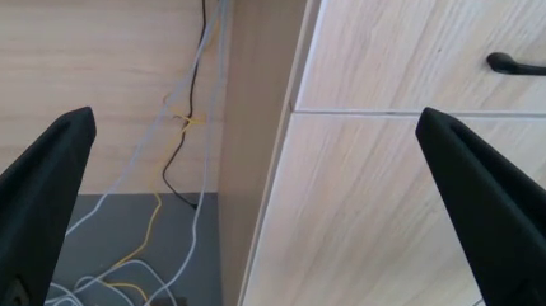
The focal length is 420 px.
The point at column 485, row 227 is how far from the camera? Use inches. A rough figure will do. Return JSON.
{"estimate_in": 4}
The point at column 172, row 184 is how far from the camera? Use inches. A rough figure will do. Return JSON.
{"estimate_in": 46}
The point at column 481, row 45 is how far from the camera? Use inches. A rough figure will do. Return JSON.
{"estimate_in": 14}
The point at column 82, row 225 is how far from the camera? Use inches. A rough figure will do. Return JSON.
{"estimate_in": 43}
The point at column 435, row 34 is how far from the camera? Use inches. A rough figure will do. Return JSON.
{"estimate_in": 13}
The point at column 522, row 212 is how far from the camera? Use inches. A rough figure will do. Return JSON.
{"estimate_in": 4}
